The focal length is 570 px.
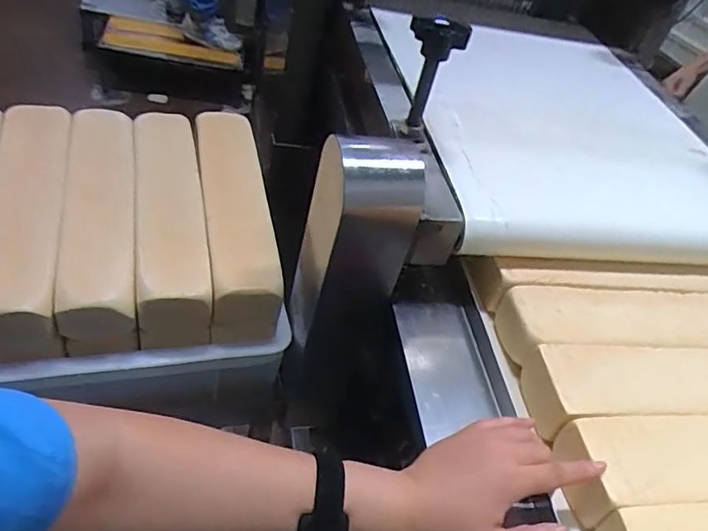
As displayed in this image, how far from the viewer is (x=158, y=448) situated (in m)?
0.346

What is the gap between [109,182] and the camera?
59.3cm

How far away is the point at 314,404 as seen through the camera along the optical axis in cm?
69.6

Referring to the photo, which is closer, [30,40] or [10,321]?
[10,321]

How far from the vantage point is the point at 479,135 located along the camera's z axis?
64.8 cm

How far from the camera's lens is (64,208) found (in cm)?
57.0

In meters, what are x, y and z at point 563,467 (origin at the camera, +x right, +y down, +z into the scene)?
(0.156, 0.151, 0.425)

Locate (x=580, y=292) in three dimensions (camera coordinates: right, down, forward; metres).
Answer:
(0.229, 0.027, 0.577)

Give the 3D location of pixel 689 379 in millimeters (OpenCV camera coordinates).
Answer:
(306, 104, 523)

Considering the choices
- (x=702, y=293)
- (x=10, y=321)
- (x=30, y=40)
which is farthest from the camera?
(x=30, y=40)

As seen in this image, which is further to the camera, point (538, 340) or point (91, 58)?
point (91, 58)

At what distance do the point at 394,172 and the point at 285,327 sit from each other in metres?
0.260

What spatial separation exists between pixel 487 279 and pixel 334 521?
0.987ft

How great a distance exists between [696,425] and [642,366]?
2.52 inches

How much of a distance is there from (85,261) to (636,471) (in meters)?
0.508

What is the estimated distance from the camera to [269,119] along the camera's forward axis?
101.7 cm

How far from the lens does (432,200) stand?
54.3cm

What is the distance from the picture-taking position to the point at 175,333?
0.581 meters

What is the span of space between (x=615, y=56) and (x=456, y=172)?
435 mm

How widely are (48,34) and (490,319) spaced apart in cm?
116.3

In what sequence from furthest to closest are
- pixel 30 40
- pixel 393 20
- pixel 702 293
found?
pixel 30 40 → pixel 393 20 → pixel 702 293

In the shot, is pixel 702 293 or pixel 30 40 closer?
pixel 702 293

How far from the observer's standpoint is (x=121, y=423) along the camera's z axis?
34.1cm
